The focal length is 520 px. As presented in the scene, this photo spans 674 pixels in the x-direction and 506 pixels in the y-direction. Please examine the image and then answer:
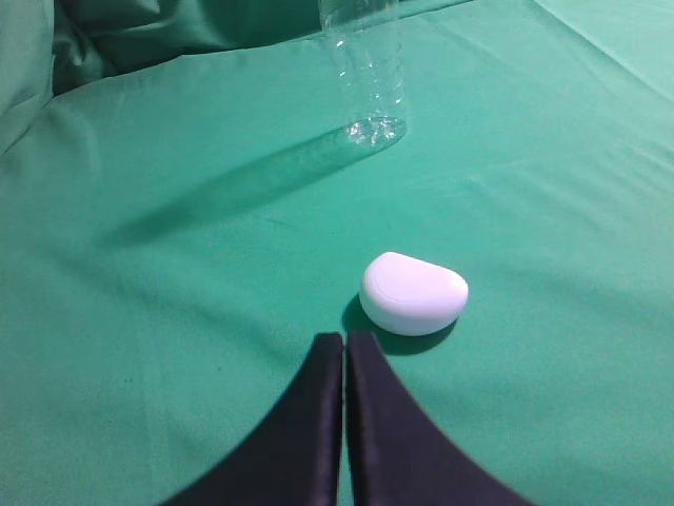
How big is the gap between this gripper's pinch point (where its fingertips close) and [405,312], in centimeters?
15.0

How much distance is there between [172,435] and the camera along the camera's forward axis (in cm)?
27.4

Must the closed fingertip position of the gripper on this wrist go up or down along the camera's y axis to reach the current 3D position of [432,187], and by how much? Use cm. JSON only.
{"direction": "up", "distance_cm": 6.7}

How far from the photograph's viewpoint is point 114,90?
60.2cm

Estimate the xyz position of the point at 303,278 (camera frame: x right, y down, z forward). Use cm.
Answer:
(-2.1, 2.8, 33.2)

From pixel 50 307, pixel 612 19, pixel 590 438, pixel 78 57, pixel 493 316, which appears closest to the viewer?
pixel 590 438

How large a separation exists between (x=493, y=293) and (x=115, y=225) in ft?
0.963

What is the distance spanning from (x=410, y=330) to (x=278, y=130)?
0.267 m

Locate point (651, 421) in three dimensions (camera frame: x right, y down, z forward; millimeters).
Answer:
(138, 81, 229)

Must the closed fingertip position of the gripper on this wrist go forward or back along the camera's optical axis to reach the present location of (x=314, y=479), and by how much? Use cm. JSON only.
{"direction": "back", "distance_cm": 5.5}

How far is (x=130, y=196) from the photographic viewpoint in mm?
440

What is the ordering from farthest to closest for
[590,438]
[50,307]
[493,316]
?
1. [50,307]
2. [493,316]
3. [590,438]

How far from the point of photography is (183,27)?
0.612m

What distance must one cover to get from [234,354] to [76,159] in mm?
310

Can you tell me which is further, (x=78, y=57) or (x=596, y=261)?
(x=78, y=57)

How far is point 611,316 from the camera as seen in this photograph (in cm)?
26.9

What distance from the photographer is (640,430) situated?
0.745ft

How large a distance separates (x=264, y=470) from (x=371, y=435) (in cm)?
1.8

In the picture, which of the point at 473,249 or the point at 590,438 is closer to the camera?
the point at 590,438

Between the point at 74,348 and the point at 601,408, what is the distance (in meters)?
0.302

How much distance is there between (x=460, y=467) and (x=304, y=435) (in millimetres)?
22

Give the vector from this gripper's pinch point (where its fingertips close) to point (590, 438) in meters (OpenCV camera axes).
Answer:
(0.109, 0.057, 0.109)

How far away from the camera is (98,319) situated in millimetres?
345

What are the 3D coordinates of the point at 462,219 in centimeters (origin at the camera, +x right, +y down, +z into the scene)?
(8.3, -1.1, 34.2)

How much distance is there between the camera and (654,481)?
0.696ft

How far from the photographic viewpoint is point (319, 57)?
1.865 feet

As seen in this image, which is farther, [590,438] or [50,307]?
[50,307]
